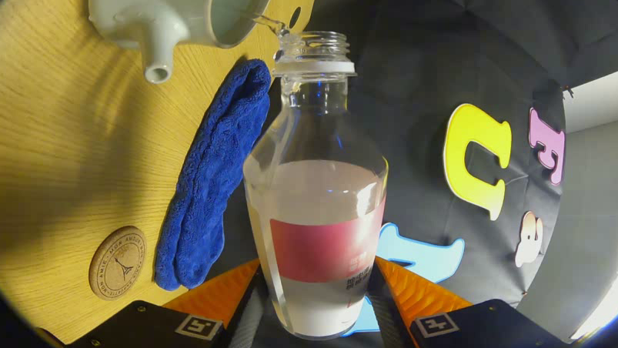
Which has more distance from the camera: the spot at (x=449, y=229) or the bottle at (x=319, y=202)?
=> the spot at (x=449, y=229)
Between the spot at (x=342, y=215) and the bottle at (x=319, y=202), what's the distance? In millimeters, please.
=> roughly 9 millimeters
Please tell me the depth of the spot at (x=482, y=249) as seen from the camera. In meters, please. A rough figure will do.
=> roughly 0.54 meters
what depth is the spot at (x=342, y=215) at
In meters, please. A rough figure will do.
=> roughly 0.08 meters
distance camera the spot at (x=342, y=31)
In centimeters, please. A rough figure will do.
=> roughly 55 centimeters
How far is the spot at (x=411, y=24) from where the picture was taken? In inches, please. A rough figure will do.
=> roughly 21 inches
